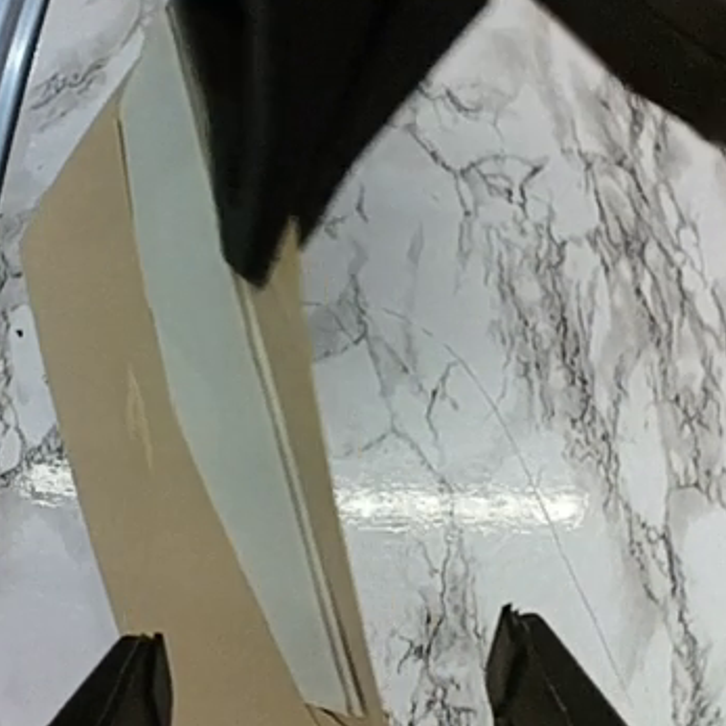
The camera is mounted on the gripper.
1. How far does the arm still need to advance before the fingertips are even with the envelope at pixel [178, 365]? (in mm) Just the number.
100
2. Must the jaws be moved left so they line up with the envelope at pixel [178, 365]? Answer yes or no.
Yes.
